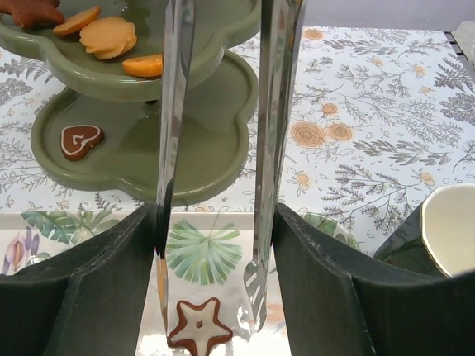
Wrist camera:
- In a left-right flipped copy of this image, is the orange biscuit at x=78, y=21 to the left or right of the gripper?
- Right.
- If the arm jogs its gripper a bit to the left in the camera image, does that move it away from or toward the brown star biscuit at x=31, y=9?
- Toward.
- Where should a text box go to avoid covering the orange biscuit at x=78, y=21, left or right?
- Right.
